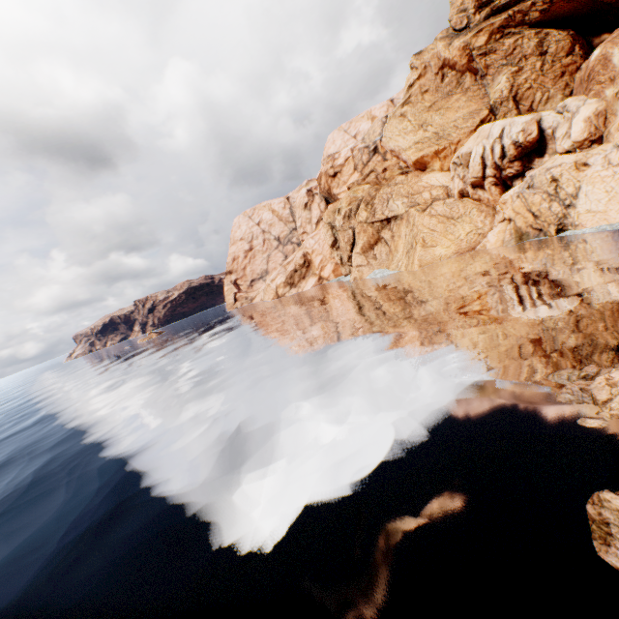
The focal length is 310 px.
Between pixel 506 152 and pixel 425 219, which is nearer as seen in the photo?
pixel 506 152

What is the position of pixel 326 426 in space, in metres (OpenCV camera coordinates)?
(0.67, 4.62, 12.27)

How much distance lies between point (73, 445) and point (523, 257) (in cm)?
3755

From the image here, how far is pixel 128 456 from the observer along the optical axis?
16344mm

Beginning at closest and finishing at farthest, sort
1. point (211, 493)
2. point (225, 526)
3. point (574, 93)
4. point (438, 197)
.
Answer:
1. point (225, 526)
2. point (211, 493)
3. point (574, 93)
4. point (438, 197)

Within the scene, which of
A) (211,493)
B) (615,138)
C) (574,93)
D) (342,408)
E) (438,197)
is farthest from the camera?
(438,197)

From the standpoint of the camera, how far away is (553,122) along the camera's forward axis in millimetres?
32938

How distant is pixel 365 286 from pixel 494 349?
94.8ft

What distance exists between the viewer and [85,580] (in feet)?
29.6

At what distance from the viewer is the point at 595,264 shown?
18562 millimetres

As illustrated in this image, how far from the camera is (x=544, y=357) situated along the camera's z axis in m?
11.4

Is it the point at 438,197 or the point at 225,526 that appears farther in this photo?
the point at 438,197

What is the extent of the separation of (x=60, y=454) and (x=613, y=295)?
108 ft

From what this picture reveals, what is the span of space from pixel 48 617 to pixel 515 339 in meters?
18.0

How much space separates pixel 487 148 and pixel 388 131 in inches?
807

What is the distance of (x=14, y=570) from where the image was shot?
10695 millimetres

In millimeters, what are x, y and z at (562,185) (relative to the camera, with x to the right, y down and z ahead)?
(23418, -11507, 28656)

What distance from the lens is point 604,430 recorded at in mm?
7574

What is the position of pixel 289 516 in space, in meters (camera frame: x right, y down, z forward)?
(-0.54, 5.69, 8.49)

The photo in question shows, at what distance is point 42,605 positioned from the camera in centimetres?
870

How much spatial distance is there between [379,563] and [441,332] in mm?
12842

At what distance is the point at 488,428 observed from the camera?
29.5 ft

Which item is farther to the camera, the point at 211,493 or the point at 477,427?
the point at 211,493
